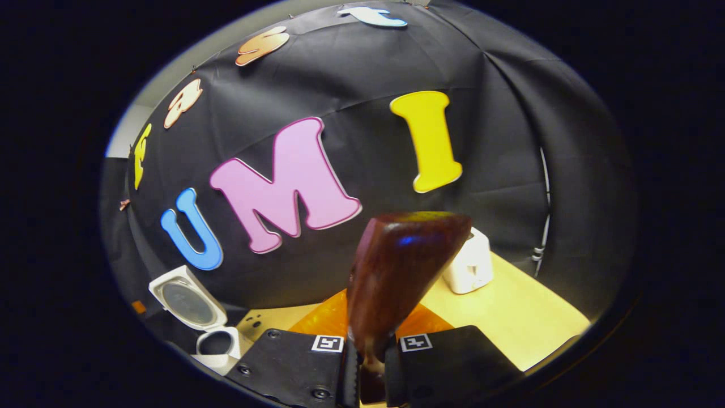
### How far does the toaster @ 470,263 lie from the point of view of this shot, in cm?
36.3 cm.

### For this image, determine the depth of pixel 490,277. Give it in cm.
37.2 cm.

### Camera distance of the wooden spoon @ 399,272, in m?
0.057 m.

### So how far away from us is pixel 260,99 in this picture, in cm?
35.1 cm.

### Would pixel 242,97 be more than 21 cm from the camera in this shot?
Yes.

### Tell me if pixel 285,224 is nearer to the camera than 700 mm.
Yes.

